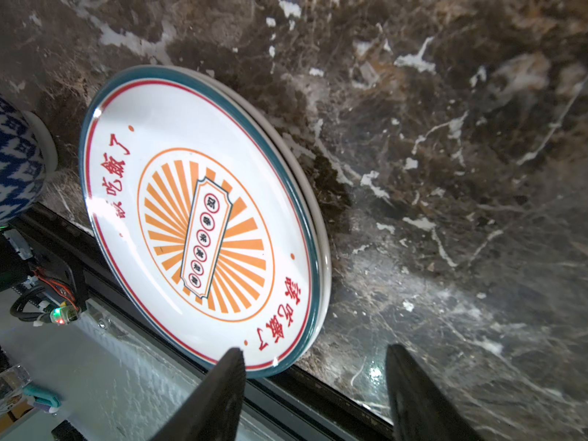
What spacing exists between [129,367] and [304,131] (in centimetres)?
34.1

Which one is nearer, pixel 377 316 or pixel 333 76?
pixel 333 76

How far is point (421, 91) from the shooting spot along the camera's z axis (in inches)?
3.64

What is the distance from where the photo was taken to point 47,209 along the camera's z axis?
284 mm

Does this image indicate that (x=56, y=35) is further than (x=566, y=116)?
Yes

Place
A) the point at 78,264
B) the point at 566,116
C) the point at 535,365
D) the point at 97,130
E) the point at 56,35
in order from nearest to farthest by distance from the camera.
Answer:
the point at 566,116, the point at 535,365, the point at 97,130, the point at 56,35, the point at 78,264

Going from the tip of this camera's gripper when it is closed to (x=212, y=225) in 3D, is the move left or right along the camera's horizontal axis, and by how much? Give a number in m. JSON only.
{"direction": "left", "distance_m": 0.056}

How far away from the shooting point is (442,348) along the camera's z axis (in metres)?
0.12

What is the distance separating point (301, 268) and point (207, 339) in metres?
0.11

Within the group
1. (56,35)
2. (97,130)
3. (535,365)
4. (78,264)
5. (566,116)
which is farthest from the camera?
(78,264)

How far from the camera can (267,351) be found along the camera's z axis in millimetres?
155

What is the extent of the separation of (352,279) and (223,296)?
0.284ft

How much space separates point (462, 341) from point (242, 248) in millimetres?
126

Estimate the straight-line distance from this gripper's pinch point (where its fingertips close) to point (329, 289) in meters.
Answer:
0.04

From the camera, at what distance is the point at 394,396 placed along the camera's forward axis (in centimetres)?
8.3

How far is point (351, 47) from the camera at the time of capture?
0.325 feet

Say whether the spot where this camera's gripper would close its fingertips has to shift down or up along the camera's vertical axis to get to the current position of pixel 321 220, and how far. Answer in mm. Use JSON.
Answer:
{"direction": "up", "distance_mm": 50}

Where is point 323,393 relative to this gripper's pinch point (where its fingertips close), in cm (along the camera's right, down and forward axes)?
(1.4, 6.9, 8.7)

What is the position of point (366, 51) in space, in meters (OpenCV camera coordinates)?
(0.030, -0.064, 0.097)

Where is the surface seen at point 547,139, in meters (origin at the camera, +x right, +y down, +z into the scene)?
(0.089, -0.027, 0.079)

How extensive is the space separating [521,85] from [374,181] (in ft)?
0.20

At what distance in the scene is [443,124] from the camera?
92 mm

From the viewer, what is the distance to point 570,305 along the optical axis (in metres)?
0.09

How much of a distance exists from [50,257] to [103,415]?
0.30m

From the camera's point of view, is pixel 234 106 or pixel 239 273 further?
pixel 239 273

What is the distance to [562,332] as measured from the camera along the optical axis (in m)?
0.10

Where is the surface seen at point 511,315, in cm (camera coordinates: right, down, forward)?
(9.8, 4.0, 10.2)
